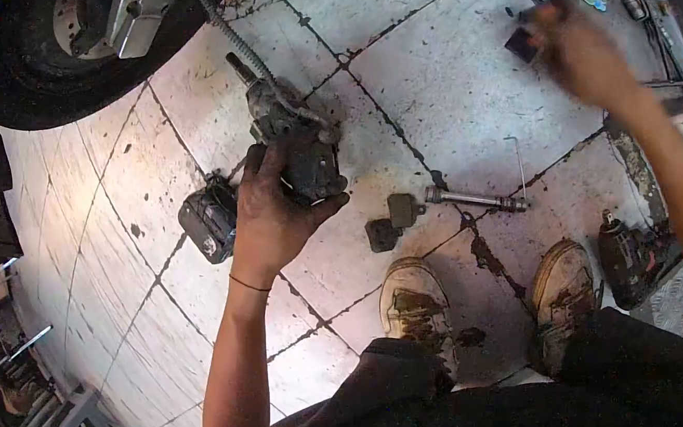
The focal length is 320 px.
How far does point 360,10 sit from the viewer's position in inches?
16.01

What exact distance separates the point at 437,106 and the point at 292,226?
261mm

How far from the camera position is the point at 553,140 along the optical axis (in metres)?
0.38

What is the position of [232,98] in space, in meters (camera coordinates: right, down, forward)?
(-0.188, -0.191, 0.489)

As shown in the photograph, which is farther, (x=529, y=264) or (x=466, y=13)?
(x=529, y=264)

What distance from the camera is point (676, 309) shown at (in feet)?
1.06

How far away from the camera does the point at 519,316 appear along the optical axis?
0.45 m

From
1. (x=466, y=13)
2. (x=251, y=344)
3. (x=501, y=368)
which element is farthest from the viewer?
(x=501, y=368)

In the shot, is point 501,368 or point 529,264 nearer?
point 529,264

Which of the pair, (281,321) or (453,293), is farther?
(281,321)

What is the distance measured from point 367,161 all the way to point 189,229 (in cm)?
30.5

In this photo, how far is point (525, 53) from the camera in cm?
35.6

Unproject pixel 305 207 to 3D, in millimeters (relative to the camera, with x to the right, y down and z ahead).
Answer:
(-38, -6, 340)

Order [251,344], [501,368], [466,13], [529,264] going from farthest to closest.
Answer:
[501,368]
[529,264]
[466,13]
[251,344]

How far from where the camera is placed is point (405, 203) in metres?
0.46

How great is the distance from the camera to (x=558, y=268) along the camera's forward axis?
35.4 centimetres

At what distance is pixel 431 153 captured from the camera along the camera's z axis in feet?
1.42

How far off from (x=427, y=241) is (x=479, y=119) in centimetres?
19.5

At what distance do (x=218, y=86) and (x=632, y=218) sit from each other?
727 millimetres

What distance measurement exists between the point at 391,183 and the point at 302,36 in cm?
27.0

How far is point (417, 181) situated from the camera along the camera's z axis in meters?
0.45

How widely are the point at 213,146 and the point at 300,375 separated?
471mm

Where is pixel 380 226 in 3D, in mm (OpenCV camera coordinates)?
(59, 19, 476)
